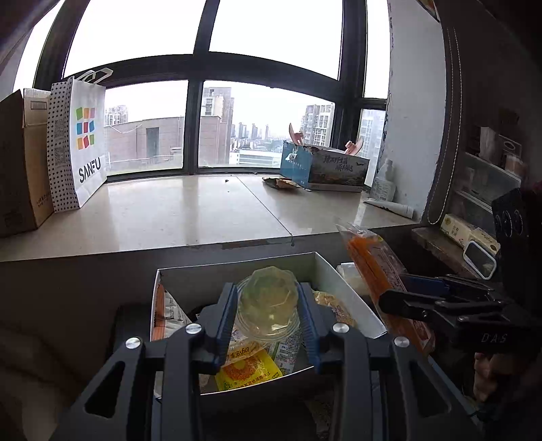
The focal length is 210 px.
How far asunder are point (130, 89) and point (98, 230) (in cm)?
62.4

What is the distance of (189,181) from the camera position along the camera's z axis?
682mm

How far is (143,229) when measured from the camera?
36.8 cm

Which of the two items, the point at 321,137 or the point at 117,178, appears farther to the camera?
the point at 321,137

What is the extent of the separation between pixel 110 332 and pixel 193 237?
322 millimetres

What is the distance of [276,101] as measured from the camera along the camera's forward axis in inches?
31.28

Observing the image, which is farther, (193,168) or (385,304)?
(193,168)

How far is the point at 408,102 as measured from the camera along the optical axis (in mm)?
546

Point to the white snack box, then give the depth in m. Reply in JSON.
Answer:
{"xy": [352, 298], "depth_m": 0.295}

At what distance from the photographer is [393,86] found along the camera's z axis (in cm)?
58.2

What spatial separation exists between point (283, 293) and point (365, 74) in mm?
1149

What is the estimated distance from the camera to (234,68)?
62.7 cm

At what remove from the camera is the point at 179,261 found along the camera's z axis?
13.62 inches

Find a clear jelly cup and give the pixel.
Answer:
[267,305]

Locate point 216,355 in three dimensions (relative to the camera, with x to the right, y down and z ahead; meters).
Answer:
(-0.020, 0.047, 0.071)

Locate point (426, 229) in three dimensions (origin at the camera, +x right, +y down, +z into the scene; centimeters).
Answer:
(58.3, -2.0, 59.9)

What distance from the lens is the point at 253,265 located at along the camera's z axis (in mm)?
348

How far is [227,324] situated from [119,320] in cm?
37.3

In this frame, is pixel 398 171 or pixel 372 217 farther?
pixel 398 171
